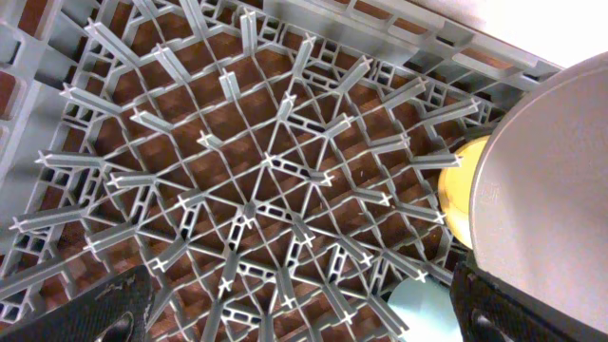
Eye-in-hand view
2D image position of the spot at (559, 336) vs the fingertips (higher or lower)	lower
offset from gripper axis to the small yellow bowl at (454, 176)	right: 14 cm; down: 6 cm
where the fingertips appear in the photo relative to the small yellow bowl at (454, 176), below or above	below
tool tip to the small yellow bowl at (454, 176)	25 cm
